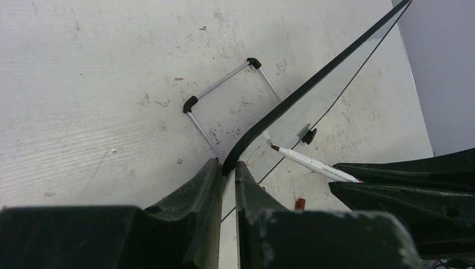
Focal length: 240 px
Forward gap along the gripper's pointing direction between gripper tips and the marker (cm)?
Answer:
2.9 centimetres
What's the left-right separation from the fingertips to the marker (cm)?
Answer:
right 6.8 centimetres
